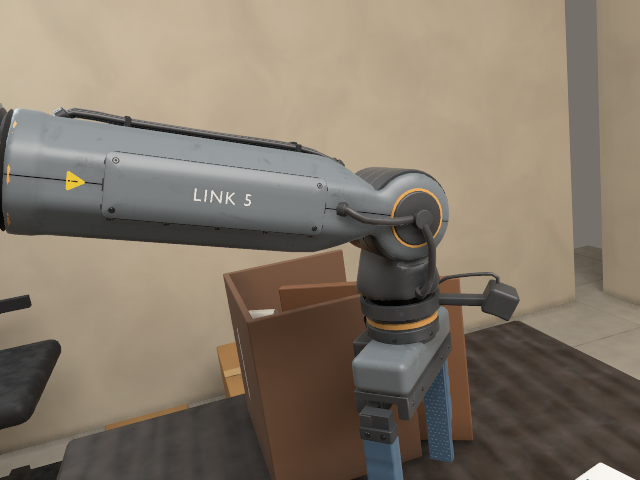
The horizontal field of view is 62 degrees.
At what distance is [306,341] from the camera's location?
22.86 inches

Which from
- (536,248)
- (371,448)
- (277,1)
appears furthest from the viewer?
(536,248)

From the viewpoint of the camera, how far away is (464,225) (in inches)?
102.34

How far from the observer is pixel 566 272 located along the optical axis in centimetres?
282.5

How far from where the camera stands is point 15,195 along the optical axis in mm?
313

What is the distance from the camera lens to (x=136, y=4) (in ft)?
6.65

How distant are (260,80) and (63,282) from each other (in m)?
1.13

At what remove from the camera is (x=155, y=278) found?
2.22m

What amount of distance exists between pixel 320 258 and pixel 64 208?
1.627 feet

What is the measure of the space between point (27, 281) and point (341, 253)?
1741 mm

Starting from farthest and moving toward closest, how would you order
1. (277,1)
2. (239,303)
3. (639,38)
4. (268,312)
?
1. (639,38)
2. (277,1)
3. (268,312)
4. (239,303)

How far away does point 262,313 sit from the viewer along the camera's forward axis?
68.5 centimetres

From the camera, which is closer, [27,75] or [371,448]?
[371,448]

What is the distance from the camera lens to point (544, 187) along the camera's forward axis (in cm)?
269.3

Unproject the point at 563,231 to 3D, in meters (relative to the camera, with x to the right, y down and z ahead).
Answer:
(1.259, -0.044, 2.774)

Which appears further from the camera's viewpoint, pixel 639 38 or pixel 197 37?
pixel 639 38

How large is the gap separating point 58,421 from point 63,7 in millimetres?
1624

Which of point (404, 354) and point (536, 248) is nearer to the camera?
point (404, 354)

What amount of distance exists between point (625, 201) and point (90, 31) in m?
2.53

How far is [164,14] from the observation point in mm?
2061

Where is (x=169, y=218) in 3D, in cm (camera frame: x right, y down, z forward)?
(-9.8, -1.4, 35.0)

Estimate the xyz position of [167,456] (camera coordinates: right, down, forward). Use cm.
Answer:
(-20.7, 29.4, 72.8)

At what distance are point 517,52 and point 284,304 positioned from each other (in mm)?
2299
